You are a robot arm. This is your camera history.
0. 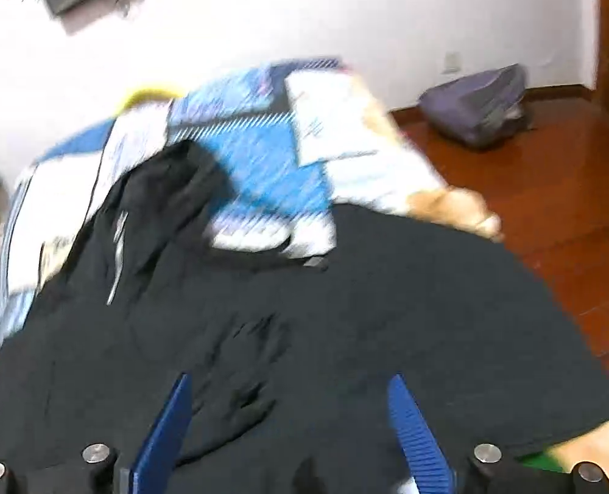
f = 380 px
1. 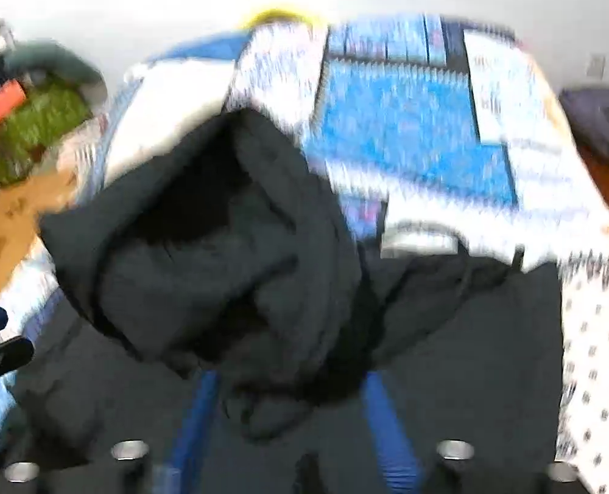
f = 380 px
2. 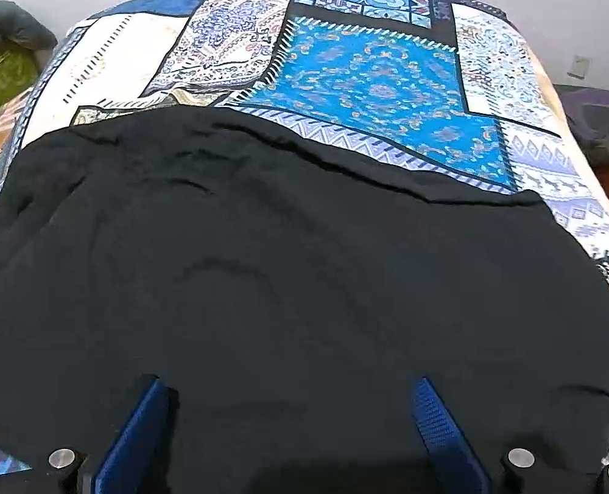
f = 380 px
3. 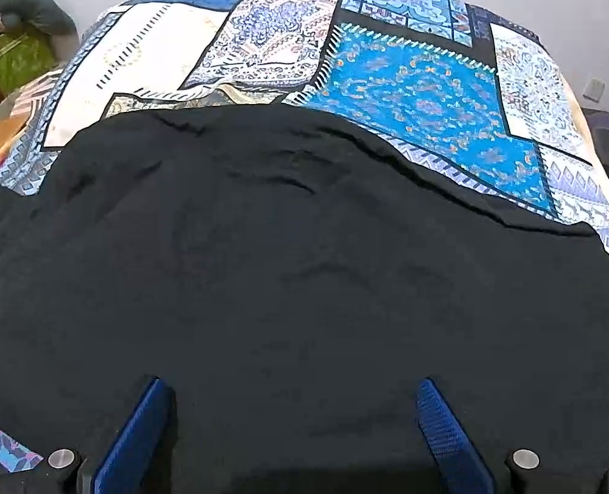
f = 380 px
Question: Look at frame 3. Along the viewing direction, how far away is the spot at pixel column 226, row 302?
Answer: 13.6 cm

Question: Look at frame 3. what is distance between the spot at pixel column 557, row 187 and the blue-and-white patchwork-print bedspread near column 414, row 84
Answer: 20.2 cm

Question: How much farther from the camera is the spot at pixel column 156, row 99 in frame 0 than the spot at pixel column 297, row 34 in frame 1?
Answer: 71.5 cm

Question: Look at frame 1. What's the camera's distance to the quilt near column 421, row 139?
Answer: 44.9 cm

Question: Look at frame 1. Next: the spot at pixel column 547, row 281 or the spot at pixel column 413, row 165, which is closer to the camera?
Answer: the spot at pixel column 547, row 281

